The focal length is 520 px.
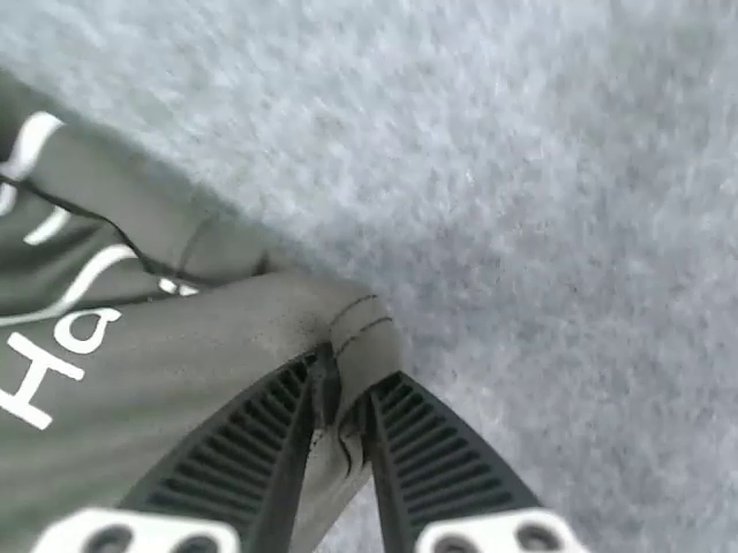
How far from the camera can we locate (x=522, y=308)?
171 mm

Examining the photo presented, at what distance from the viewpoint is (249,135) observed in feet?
0.503

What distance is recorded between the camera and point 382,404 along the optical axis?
11.0 centimetres

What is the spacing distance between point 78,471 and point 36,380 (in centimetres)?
2.8

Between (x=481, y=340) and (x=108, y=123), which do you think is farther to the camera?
(x=481, y=340)

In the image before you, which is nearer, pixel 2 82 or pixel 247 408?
pixel 247 408

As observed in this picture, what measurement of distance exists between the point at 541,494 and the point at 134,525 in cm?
15.0

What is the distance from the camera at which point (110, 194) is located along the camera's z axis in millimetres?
138

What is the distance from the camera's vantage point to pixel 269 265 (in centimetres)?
15.5

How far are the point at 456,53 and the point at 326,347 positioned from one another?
9.5 centimetres

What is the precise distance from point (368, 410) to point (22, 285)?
97mm

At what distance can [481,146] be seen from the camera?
162 mm

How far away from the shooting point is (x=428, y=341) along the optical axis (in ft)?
0.556

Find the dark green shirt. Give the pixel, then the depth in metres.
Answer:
(127,391), 0.140 metres

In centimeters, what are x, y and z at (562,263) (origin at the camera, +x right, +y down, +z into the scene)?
(6.0, -0.5, 17.0)

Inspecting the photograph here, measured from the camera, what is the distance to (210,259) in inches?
5.70

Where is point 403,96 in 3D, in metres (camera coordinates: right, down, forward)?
(0.007, -0.055, 0.157)

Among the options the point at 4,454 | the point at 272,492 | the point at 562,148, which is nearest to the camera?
the point at 272,492
